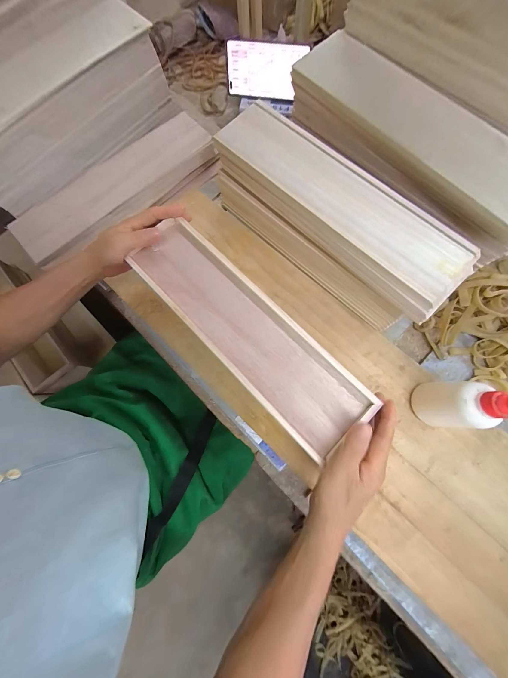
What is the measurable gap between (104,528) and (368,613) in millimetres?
1122

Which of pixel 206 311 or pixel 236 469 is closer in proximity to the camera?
pixel 206 311

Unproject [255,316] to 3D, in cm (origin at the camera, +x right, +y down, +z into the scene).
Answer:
(0.2, -3.0, 31.9)

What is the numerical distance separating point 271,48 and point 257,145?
31.7 centimetres

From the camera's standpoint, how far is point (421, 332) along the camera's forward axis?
0.424 meters

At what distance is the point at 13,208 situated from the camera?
1.332 feet

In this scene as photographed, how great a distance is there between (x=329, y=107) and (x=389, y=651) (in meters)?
1.545

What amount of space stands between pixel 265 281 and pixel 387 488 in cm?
37.7

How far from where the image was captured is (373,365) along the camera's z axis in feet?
1.294

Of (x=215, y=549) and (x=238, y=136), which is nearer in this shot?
(x=238, y=136)

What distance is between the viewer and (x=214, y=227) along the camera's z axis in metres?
0.469

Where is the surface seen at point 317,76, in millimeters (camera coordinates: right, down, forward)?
(98, -403, 366)

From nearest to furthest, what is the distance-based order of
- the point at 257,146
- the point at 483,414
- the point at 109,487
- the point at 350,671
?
the point at 109,487, the point at 483,414, the point at 257,146, the point at 350,671

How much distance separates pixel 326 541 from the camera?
0.237 meters

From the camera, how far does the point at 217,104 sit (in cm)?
56.9

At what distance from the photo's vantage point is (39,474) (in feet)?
0.661

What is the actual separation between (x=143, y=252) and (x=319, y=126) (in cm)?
34.8

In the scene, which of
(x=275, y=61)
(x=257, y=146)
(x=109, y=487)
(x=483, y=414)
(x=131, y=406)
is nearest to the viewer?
(x=109, y=487)

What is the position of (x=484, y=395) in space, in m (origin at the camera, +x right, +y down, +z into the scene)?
(0.269, 0.066, 0.278)

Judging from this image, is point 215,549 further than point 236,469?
Yes

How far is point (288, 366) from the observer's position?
308 mm

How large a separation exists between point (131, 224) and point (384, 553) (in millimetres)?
579

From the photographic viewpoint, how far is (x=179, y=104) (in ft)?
1.824
